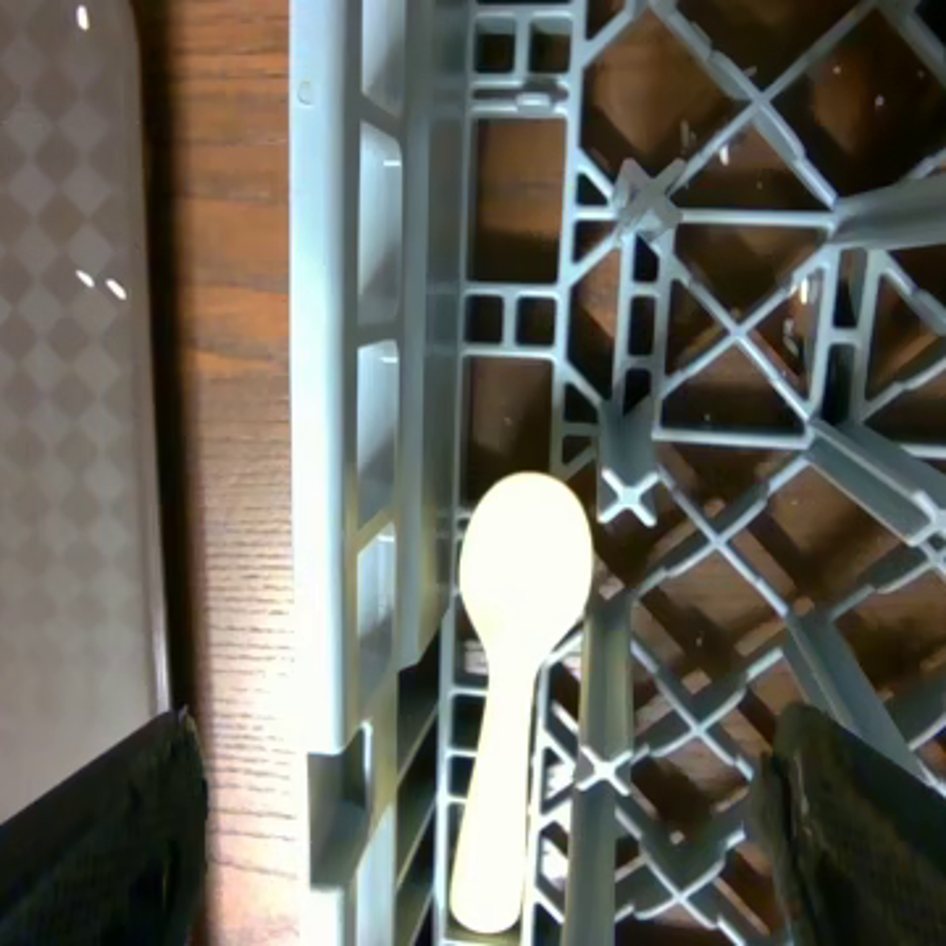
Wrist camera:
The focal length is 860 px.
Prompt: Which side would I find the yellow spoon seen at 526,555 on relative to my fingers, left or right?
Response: I'd say right.

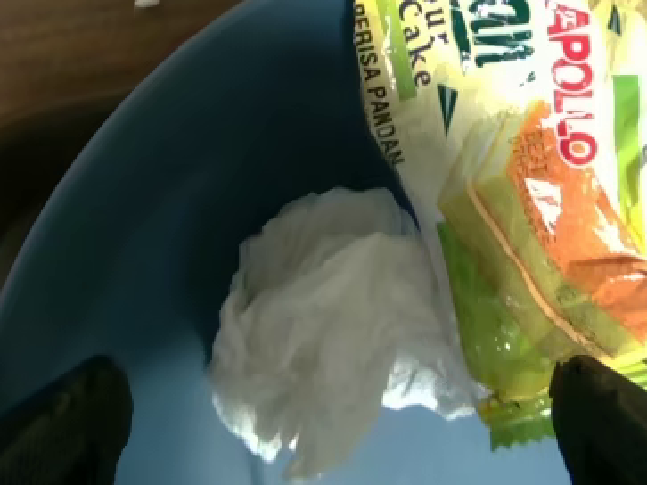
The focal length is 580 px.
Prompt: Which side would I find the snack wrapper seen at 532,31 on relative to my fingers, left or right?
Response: I'd say right.

